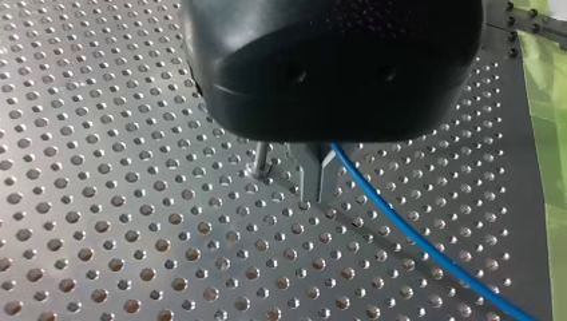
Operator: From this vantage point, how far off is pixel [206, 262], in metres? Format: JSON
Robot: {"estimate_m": 0.258}
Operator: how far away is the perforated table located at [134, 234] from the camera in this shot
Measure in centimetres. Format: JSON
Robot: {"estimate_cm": 26.4}
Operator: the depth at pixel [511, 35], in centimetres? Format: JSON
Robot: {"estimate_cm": 45.1}
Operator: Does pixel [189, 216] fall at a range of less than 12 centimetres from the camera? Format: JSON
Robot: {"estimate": false}
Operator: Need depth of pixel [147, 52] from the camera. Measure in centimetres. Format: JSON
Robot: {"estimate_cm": 35.2}
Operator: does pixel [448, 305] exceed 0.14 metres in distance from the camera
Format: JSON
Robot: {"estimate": true}
